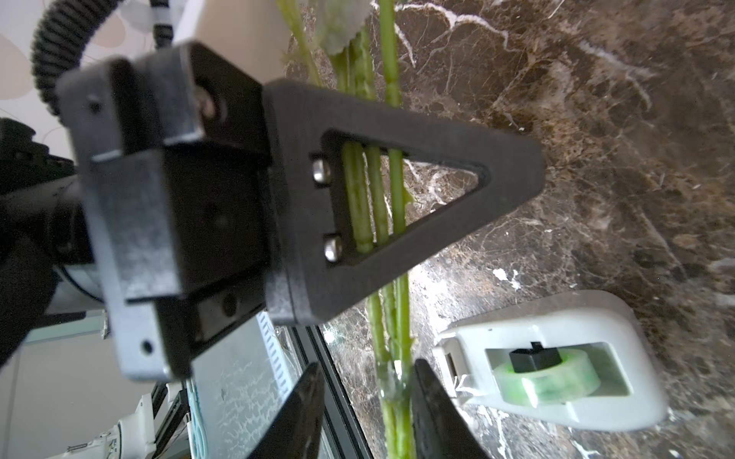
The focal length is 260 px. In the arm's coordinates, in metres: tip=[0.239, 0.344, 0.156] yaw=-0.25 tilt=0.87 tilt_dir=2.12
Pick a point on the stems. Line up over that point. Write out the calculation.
Stems: pixel (393, 309)
Going straight down, the gripper lands at: (371, 372)
Gap right in the picture ~ 0.011 m
Gap up in the picture ~ 0.023 m
Picture right, in the arm's axes = (cos(yaw), sin(yaw)) = (cos(-0.25), sin(-0.25)) = (0.969, -0.247)
Picture up, in the arm's axes = (-sin(yaw), cos(yaw)) = (0.247, 0.969)
Move = gap right * picture right + gap up * picture up = 0.011 * (0.969, -0.247) + 0.023 * (0.247, 0.969) = (0.016, 0.020) m
Goal = tip + move = (0.239, 0.344) + (0.016, 0.020) = (0.255, 0.364) m
Distance to move = sqrt(0.016**2 + 0.020**2) = 0.026 m
Lined up already (within 0.02 m)? 0.026 >= 0.02, so no
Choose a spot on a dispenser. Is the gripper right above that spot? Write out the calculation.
Dispenser: pixel (557, 357)
Going straight down, the gripper lands at: (371, 372)
Gap right in the picture ~ 0.050 m
Gap up in the picture ~ -0.008 m (measured in the arm's xy plane; from this camera angle, the point appears above the landing spot)
Picture right, in the arm's axes = (cos(yaw), sin(yaw)) = (cos(-0.25), sin(-0.25)) = (0.969, -0.247)
Picture up, in the arm's axes = (-sin(yaw), cos(yaw)) = (0.247, 0.969)
Move = gap right * picture right + gap up * picture up = 0.050 * (0.969, -0.247) + (-0.008) * (0.247, 0.969) = (0.046, -0.020) m
Goal = tip + move = (0.239, 0.344) + (0.046, -0.020) = (0.285, 0.324) m
Distance to move = sqrt(0.046**2 + (-0.020)**2) = 0.050 m
Lined up (within 0.02 m)? 0.050 >= 0.02, so no
